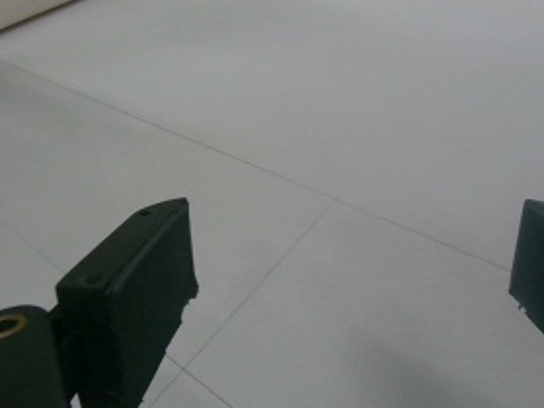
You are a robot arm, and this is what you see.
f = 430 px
Query: Of point (539, 14) and point (400, 325), which has the smaller depth?
Result: Point (400, 325)
Query: For this image, determine the depth of point (410, 211). In meters, please.
Result: 0.175 m
Query: How far is it from point (539, 14) over to point (461, 112)? In meters, please.
Result: 0.139 m
